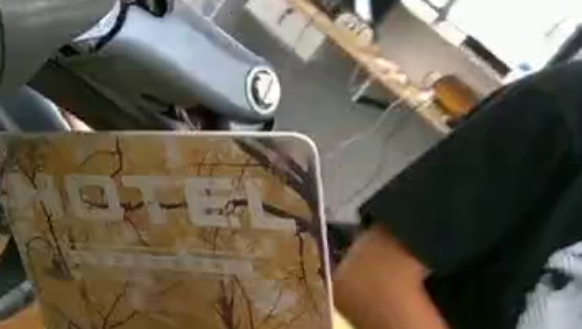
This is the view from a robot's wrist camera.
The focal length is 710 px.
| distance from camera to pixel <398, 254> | 721 millimetres |
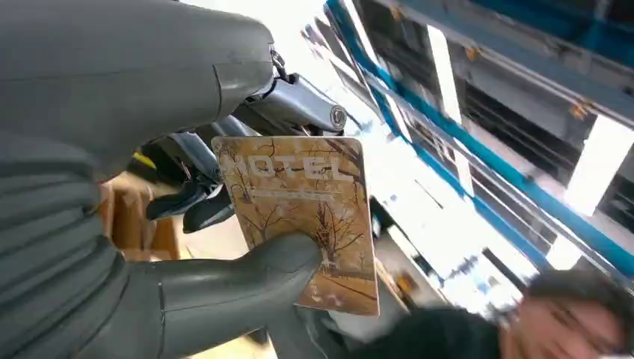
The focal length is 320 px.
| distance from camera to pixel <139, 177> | 551 millimetres |
